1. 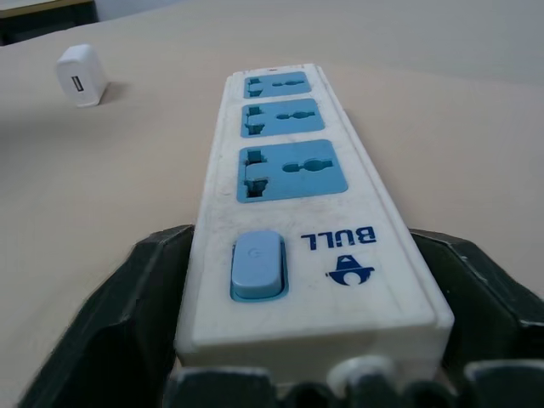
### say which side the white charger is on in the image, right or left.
left

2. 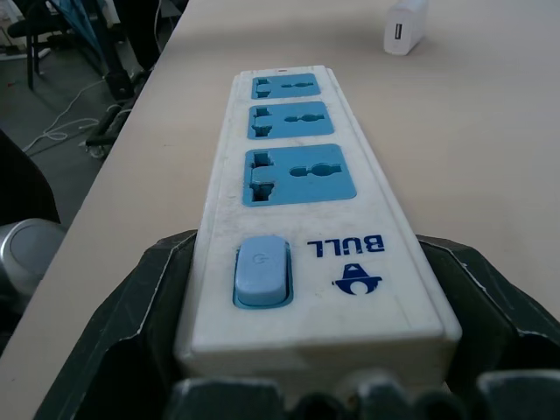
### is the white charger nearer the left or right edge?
right

